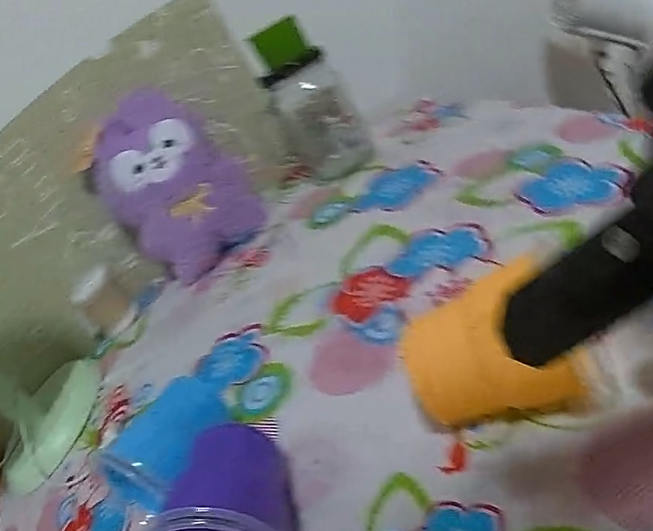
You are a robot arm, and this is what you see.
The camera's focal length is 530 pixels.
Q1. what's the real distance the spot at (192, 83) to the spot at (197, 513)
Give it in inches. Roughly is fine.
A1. About 22 inches.

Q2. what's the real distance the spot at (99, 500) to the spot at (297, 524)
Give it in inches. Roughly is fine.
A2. About 9 inches.

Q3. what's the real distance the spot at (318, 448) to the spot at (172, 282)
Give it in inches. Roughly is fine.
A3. About 16 inches.

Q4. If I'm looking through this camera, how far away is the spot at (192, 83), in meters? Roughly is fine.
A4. About 0.62 meters.

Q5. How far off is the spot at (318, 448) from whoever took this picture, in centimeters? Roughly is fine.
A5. About 28 centimeters.

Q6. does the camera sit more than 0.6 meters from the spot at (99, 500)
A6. No.

